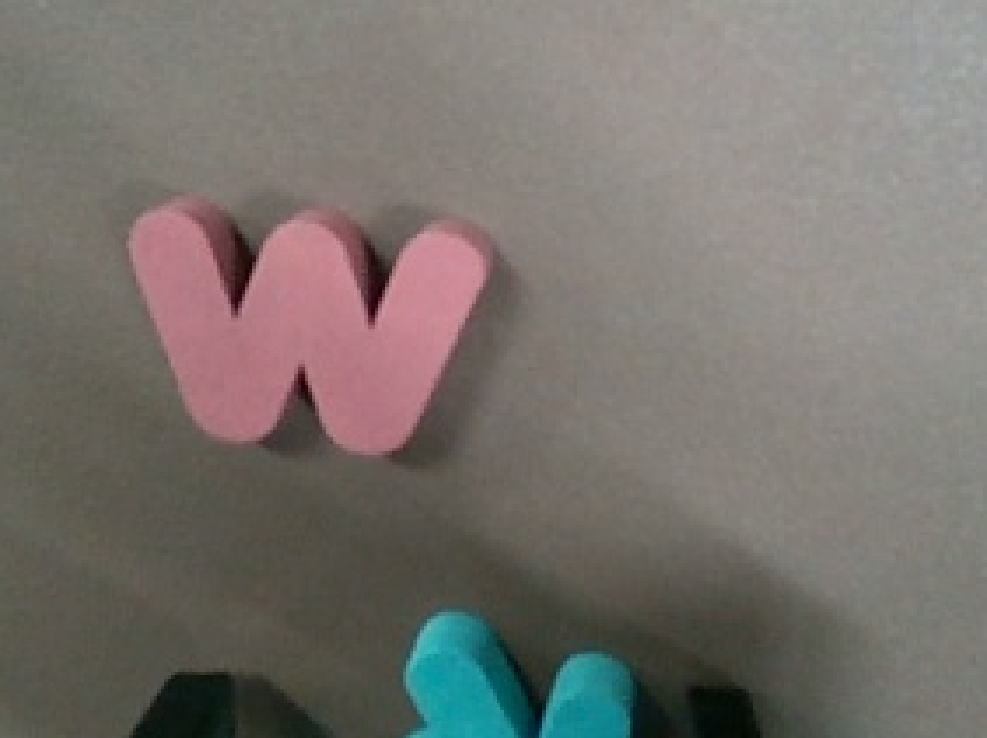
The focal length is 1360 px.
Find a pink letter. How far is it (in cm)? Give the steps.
Location: (306, 323)
Edges: (152, 316), (456, 341)
Size in pixels = √((456 − 152)² + (341 − 316)²) = 305 px
True size ≈ 3.1 cm
Distance = focal length × true size ÷ size in pixels = 1360 × 3.1 ÷ 305 = 13.8 cm
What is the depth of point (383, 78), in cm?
13.8
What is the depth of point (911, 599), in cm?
14.7
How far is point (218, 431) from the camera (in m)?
0.139
